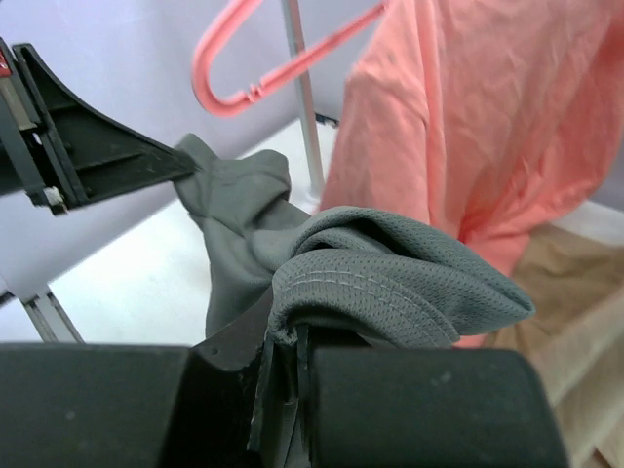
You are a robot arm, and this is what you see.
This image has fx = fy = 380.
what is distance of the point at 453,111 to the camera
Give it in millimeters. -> 305 mm.
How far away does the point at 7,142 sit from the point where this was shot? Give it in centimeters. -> 20.6 cm.
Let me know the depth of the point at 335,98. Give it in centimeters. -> 90.8 cm.
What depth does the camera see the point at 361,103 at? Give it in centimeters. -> 26.2 cm.
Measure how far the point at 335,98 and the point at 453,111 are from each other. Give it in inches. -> 25.5 in.
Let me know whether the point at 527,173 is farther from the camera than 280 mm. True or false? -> True.
